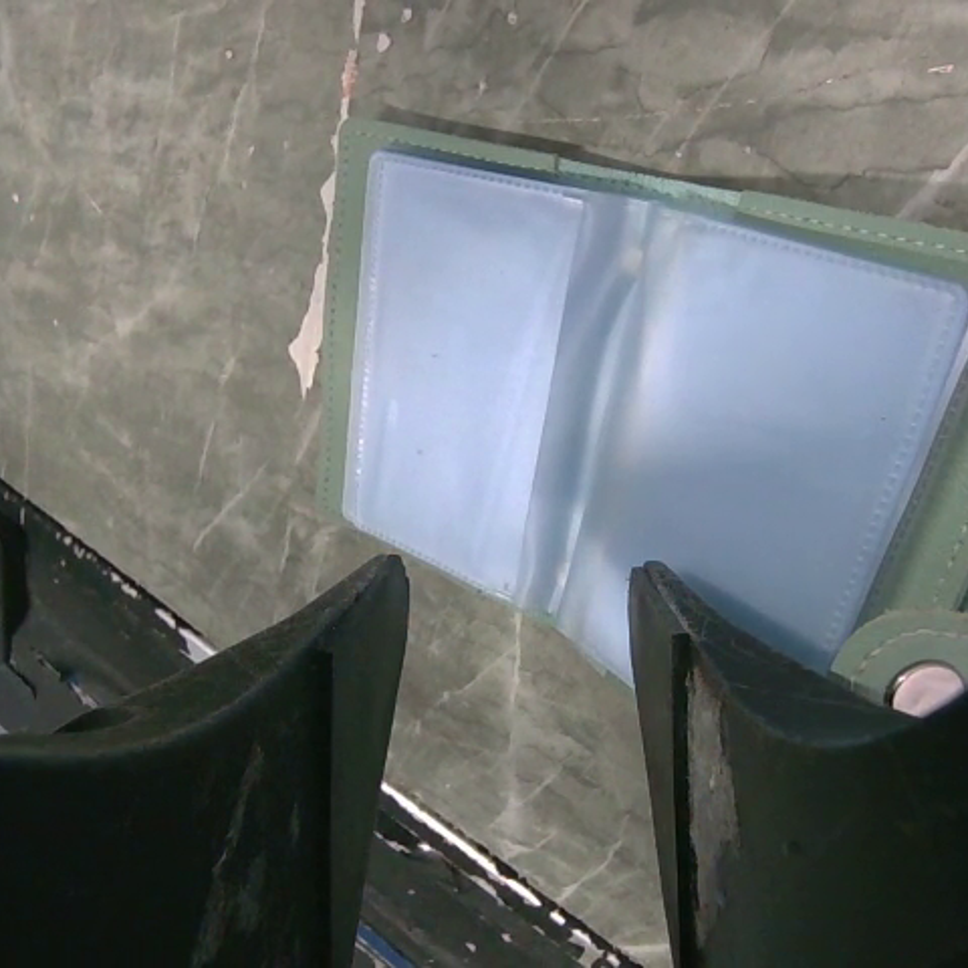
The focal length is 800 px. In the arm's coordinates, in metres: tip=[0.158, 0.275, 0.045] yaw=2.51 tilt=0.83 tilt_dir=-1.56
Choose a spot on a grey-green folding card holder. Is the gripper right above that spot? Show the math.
Grey-green folding card holder: at (694, 404)
Where the gripper would land: (593, 534)
Error right in the image: about 0.023 m
Error up in the image: about 0.031 m
Image right, in the arm's axes = (cos(yaw), sin(yaw)) = (cos(2.51), sin(2.51)) = (-0.807, 0.590)
Image up, in the arm's axes = (-sin(yaw), cos(yaw)) = (-0.590, -0.807)
Move = error right * image right + error up * image up = 0.023 * (-0.807, 0.590) + 0.031 * (-0.590, -0.807) = (-0.037, -0.011) m
Goal = tip + move = (0.158, 0.275) + (-0.037, -0.011) = (0.121, 0.264) m
Length of the move = sqrt((-0.037)^2 + (-0.011)^2) = 0.039 m
Lined up (within 0.02 m)? 0.039 >= 0.02, so no
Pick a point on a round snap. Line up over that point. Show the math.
Round snap: at (926, 684)
Where the gripper would land: (593, 534)
Error right in the image: about 0.070 m
Error up in the image: about -0.004 m
Image right, in the arm's axes = (cos(yaw), sin(yaw)) = (cos(2.51), sin(2.51)) = (-0.807, 0.590)
Image up, in the arm's axes = (-sin(yaw), cos(yaw)) = (-0.590, -0.807)
Move = error right * image right + error up * image up = 0.070 * (-0.807, 0.590) + (-0.004) * (-0.590, -0.807) = (-0.054, 0.045) m
Goal = tip + move = (0.158, 0.275) + (-0.054, 0.045) = (0.104, 0.320) m
Length of the move = sqrt((-0.054)^2 + 0.045^2) = 0.070 m
Already lined up (within 0.02 m)? 0.070 >= 0.02, so no
